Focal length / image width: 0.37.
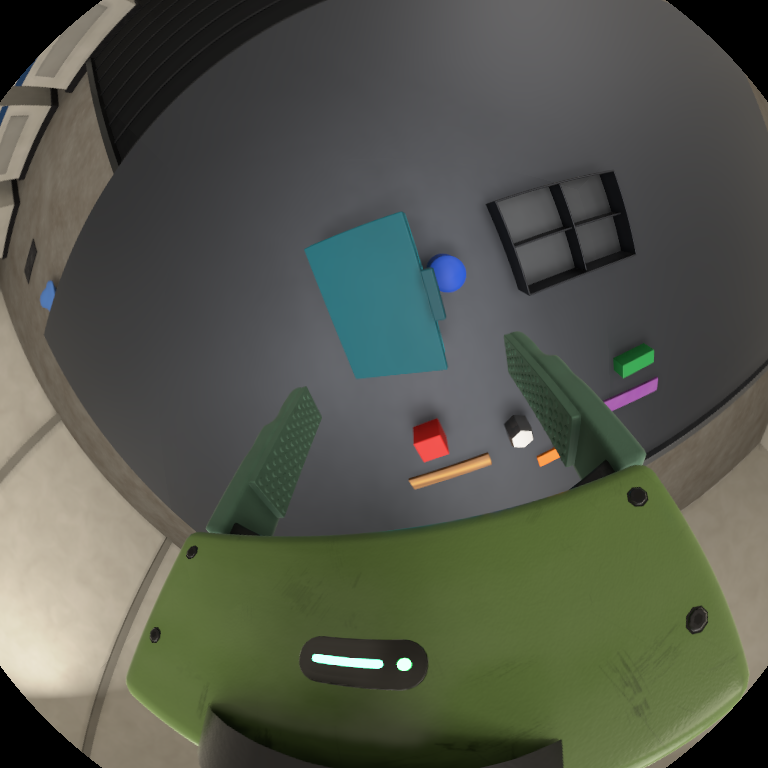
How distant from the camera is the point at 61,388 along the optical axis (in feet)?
5.50

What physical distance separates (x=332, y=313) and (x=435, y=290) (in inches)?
5.60

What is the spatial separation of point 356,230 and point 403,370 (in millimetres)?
185

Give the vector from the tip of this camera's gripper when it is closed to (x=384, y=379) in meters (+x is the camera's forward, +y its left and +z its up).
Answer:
(0.338, 0.011, 0.005)

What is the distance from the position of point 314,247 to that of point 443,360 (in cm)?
21.2

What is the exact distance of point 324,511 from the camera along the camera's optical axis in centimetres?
68.6

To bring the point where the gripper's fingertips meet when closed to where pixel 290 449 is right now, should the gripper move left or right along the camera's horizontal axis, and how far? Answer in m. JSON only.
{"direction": "left", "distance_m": 0.053}

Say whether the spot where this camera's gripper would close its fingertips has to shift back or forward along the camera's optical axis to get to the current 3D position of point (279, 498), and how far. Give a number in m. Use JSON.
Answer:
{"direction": "back", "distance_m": 0.044}

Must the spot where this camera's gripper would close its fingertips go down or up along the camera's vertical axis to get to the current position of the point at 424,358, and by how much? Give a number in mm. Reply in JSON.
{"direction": "up", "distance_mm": 29}

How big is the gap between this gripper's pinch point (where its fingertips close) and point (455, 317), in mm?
311

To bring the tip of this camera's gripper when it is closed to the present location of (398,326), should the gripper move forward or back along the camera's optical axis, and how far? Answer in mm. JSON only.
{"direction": "forward", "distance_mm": 196}

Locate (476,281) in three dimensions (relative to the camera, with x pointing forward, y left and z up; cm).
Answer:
(39.3, -13.7, 15.2)

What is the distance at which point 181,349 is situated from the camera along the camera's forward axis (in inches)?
18.78

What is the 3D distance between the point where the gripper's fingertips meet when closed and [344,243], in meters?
0.23

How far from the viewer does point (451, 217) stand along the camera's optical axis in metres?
0.35

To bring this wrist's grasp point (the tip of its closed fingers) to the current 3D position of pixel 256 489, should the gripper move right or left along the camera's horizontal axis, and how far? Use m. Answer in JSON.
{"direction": "left", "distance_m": 0.058}

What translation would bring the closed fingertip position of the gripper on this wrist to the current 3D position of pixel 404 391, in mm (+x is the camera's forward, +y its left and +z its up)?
(347, -24, -15)

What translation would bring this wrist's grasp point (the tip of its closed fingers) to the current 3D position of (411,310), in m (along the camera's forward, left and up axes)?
(0.179, -0.020, 0.083)

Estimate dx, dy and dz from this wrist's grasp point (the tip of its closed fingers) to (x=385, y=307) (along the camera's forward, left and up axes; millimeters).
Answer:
(188, 10, 89)

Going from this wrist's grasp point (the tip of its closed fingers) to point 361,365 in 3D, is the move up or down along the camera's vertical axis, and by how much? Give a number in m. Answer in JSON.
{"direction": "up", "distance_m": 0.023}
